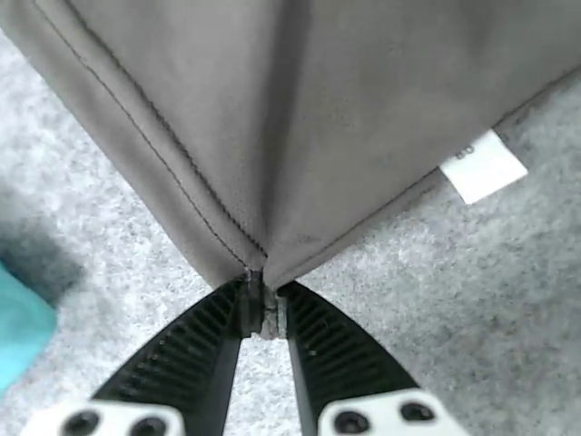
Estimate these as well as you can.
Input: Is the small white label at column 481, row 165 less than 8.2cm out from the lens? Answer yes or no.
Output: no
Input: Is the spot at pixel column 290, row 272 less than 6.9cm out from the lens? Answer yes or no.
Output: no
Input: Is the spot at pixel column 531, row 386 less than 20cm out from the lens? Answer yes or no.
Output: yes
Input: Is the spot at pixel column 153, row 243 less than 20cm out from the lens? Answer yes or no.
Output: yes
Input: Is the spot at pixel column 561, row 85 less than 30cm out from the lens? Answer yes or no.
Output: yes
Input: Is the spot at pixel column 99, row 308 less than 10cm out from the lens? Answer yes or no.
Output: no
